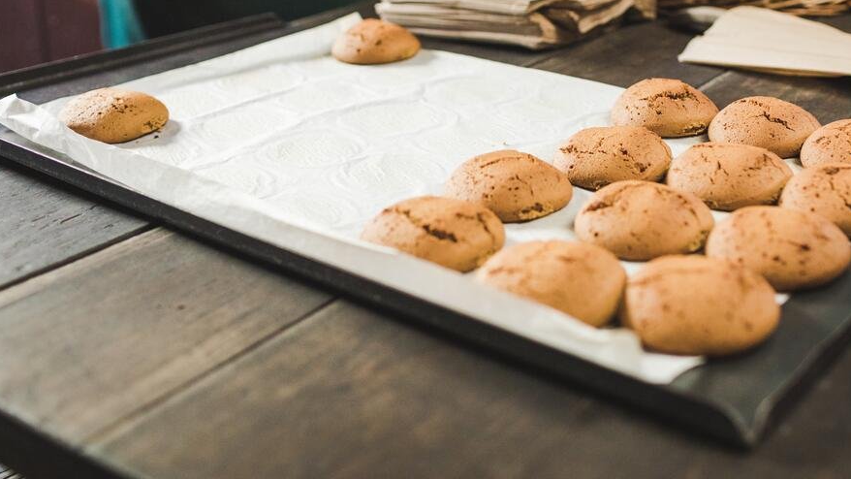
Q1. what is distance of the baked cookie seen at (699,305) to the camera
Answer in a sentence.
A1. In camera coordinates, the baked cookie seen at (699,305) has a depth of 73.3 centimeters.

Q2. depth check: the parchment paper seen at (362,162) vs the golden brown cookie seen at (781,245), which is farther
Answer in a sentence.
A2. In this photo, of the parchment paper seen at (362,162) and the golden brown cookie seen at (781,245), the more distant one is the parchment paper.

Q3. What would a ruler say the baked cookie seen at (699,305) is, lengthwise? Answer in a sentence.
A3. In real life, the baked cookie seen at (699,305) is about 8.0 centimeters long.

